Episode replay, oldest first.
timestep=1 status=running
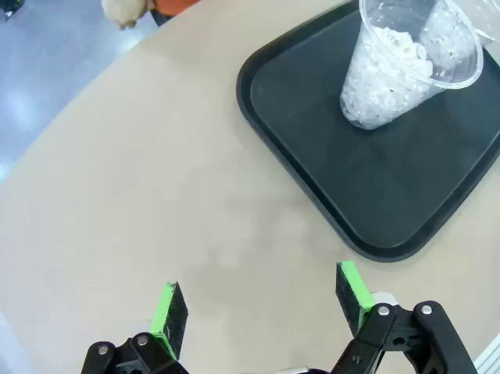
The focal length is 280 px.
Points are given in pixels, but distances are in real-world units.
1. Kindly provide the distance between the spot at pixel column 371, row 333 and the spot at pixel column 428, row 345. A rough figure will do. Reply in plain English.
Around 25mm, point to point.
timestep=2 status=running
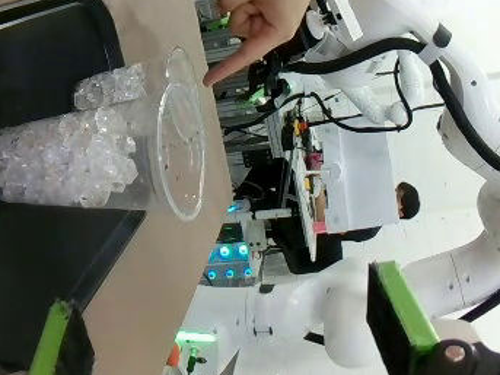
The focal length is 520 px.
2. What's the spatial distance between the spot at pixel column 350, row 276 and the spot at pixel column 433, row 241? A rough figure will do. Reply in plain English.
That's roughly 3344mm.
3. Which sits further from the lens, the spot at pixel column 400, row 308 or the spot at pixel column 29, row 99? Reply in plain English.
The spot at pixel column 29, row 99, I'd say.
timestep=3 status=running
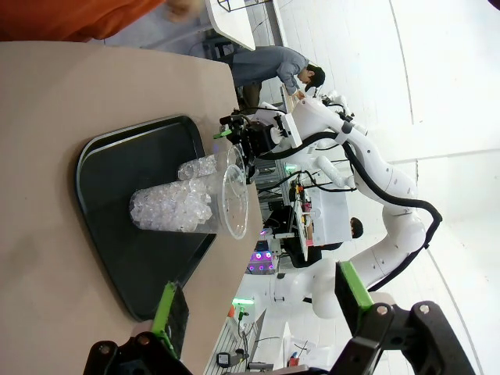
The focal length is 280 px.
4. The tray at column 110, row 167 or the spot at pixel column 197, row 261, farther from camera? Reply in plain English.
It would be the spot at pixel column 197, row 261.
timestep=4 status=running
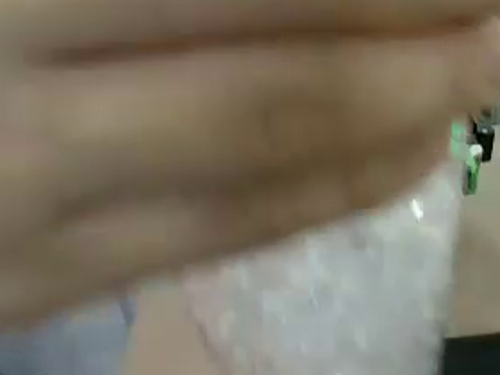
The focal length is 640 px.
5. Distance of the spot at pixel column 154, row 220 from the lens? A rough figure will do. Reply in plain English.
Roughly 89mm.
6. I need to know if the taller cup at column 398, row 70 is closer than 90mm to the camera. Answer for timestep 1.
no
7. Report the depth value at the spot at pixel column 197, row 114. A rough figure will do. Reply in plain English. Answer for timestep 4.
Roughly 81mm from the viewpoint.
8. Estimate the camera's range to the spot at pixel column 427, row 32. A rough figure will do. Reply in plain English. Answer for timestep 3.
2936mm from the camera.
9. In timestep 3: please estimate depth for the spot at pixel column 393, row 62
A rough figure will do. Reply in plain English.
It's about 3281mm away.
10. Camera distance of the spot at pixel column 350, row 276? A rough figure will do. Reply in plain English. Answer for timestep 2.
The camera is 936mm from the spot at pixel column 350, row 276.
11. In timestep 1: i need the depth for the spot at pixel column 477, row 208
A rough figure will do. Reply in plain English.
The spot at pixel column 477, row 208 sits about 270mm away.
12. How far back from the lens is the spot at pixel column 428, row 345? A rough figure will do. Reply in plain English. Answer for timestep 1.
The depth is 80mm.
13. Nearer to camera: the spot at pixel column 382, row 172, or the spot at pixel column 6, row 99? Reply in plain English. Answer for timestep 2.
Should be the spot at pixel column 6, row 99.
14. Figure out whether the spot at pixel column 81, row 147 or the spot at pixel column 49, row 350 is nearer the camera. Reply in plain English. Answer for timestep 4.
The nearer one is the spot at pixel column 81, row 147.
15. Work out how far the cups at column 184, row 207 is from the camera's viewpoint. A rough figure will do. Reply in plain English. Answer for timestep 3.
Somewhere near 331mm.
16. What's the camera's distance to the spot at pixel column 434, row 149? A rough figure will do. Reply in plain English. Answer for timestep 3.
Approximately 3565mm.
